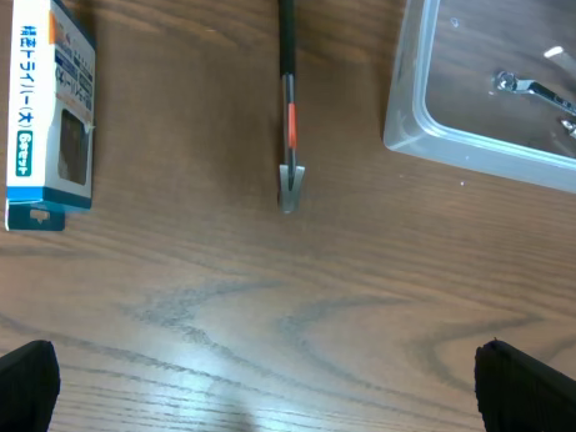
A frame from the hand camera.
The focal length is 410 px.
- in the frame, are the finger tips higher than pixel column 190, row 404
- Yes
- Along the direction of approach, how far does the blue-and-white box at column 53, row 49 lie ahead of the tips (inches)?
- 7.5 inches
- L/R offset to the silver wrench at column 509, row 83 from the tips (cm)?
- Right: 19.3 centimetres
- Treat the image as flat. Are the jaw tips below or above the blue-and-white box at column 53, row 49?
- Below
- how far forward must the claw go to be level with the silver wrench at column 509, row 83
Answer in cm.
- 29.0 centimetres
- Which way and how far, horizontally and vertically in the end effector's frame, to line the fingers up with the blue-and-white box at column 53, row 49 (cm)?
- Left: 13.8 centimetres and up: 5.6 centimetres
